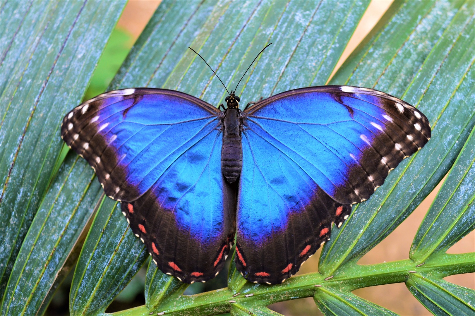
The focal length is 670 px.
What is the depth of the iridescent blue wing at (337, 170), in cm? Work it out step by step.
Endpoints: (239, 270), (409, 104)
Real size ≈ 7.9 cm
Apparent size = √((409 - 239)² + (270 - 104)²) = 238 px
Distance = focal length × real size / apparent size = 670 × 7.9 / 238 = 22.2 cm
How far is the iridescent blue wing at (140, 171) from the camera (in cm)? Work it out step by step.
Endpoints: (90, 99), (218, 271)
Real size ≈ 7.6 cm
Apparent size = √((218 - 90)² + (271 - 99)²) = 214 px
Distance = focal length × real size / apparent size = 670 × 7.6 / 214 = 23.8 cm
